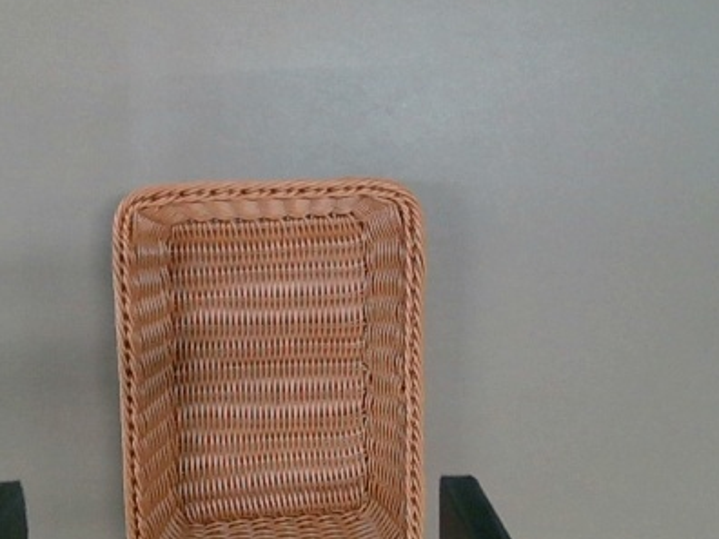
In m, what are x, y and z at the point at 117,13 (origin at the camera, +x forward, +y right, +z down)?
(0.565, -0.205, -0.217)

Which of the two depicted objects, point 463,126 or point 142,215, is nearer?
point 142,215

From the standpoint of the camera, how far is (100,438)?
616mm

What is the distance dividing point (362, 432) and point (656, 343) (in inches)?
10.93

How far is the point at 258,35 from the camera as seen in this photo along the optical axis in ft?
1.915

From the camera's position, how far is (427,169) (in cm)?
61.9

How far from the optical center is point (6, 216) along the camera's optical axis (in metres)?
0.577

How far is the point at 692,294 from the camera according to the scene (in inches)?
26.25

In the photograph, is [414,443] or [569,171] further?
[569,171]

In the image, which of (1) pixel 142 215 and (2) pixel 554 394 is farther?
(2) pixel 554 394

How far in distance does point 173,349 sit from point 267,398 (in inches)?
3.73

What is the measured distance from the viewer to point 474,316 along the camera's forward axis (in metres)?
0.644

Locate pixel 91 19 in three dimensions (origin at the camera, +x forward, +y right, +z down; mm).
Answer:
(563, -226, -212)

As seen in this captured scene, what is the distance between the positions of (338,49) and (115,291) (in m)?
0.276

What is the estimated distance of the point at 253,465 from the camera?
638 millimetres

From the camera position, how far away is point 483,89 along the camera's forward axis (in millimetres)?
615

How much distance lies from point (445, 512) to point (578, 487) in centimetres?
58.0
